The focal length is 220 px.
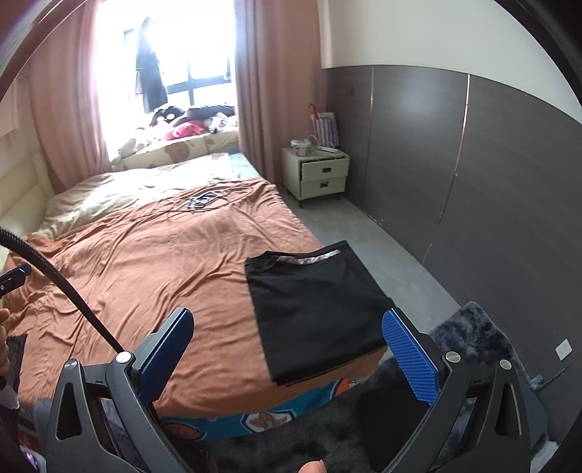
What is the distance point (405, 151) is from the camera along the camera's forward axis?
1187 millimetres

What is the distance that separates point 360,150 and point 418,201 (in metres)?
0.590

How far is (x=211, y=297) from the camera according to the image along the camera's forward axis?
0.583 meters

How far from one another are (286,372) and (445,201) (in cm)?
119.9

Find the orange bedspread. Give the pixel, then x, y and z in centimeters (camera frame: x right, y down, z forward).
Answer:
(152, 269), at (-45.4, 9.1, 66.2)

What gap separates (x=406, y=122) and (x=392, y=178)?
15.39 inches

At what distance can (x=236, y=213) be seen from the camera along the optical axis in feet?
2.928

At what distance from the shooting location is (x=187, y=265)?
681 mm

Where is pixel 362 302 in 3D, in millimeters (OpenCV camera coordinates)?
(155, 127, 457)

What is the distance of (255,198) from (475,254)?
1193 mm

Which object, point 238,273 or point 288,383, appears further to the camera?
point 238,273

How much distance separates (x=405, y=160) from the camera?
121.5 cm

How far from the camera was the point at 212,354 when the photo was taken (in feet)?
1.487

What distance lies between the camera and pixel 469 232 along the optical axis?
94.3 centimetres

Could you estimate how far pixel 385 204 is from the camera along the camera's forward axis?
1.458 m

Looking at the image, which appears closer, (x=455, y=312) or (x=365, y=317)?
(x=365, y=317)

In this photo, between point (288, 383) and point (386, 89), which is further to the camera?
point (386, 89)

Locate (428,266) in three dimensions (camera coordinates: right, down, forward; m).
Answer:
(0.883, 0.149, 1.247)
